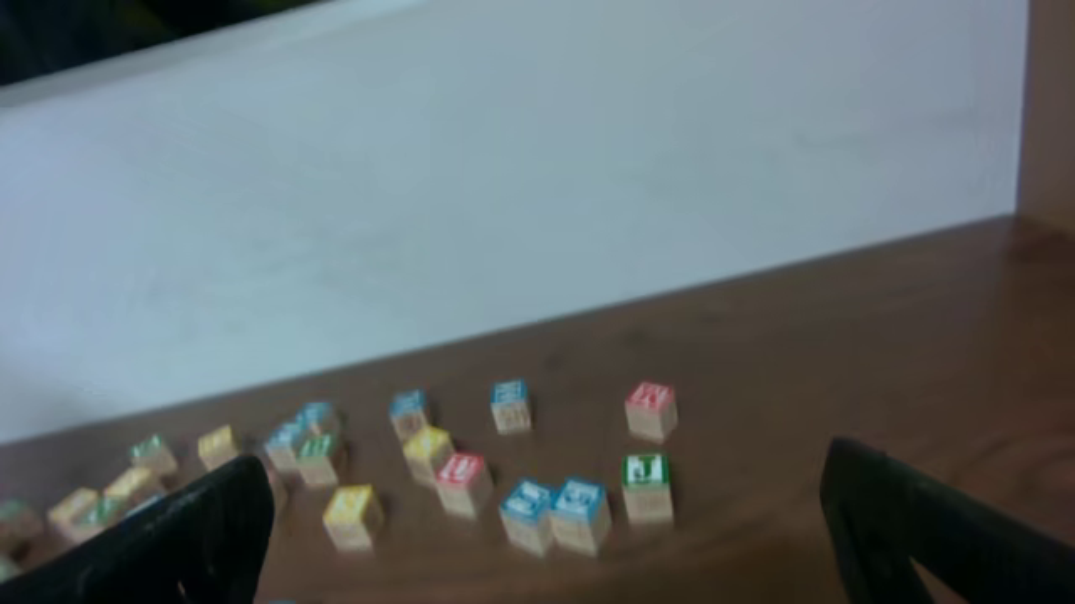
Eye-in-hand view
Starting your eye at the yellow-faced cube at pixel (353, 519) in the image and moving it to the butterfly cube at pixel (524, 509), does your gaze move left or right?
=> right
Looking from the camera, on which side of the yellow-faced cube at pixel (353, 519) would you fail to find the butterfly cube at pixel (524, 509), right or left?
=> left
